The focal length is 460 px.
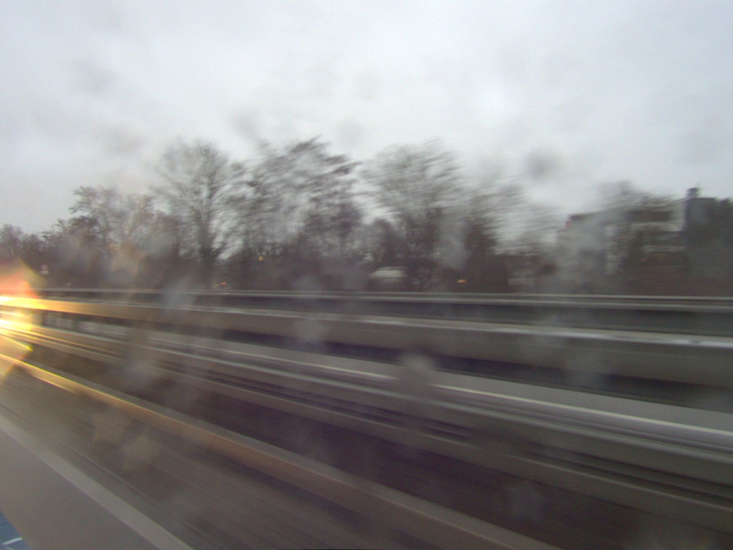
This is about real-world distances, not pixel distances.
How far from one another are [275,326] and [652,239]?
3074cm

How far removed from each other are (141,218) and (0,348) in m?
47.0

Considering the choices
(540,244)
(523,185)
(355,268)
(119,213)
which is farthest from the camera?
(119,213)

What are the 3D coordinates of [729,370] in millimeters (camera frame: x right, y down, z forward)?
(1547, 398, 2061)

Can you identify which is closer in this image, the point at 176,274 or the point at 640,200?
the point at 640,200

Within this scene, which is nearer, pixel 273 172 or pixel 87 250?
pixel 273 172

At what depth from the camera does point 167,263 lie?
37.9 meters

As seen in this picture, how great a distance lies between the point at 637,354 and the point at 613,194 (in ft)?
126

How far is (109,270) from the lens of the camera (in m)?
46.9

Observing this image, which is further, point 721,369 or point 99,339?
point 99,339

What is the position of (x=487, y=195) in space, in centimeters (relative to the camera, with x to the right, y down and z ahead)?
(546, -351, 2113)

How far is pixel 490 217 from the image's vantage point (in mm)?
21251

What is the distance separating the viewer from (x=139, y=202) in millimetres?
50646

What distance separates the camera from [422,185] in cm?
2282

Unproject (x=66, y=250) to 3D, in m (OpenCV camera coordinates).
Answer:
(-34.99, -2.70, 51.18)

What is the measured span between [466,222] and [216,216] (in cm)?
1920

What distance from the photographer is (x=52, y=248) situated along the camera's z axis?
53044 mm

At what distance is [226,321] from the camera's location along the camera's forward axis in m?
15.0

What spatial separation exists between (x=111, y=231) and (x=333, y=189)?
32735mm

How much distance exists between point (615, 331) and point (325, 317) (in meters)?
2.81

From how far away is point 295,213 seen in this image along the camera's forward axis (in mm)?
29092

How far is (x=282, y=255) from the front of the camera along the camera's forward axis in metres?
36.6

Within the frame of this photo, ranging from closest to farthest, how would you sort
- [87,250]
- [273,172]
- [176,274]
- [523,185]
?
[273,172] < [523,185] < [176,274] < [87,250]
